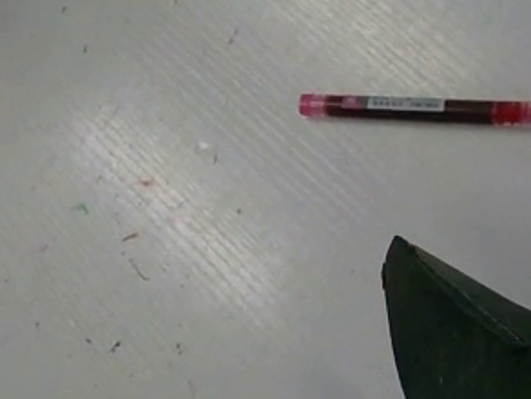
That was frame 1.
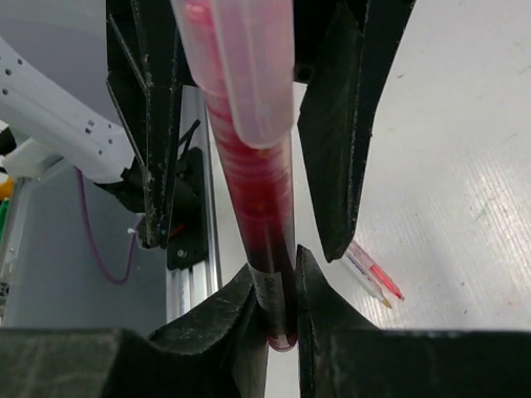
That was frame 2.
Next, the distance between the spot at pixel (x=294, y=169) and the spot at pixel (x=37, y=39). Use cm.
49.5 cm
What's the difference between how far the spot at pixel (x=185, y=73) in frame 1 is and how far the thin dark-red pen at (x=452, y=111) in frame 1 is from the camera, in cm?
5.0 cm
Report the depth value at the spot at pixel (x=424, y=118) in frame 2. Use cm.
47.6 cm
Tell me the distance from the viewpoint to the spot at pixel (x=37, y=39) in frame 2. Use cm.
71.3 cm
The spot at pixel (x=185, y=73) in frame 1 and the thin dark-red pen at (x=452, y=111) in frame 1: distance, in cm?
12.2 cm
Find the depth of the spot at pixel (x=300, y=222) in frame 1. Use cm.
30.7 cm
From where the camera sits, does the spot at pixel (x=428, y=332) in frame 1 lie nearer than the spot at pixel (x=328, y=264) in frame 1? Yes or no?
Yes
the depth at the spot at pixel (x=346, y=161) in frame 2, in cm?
11.7 cm
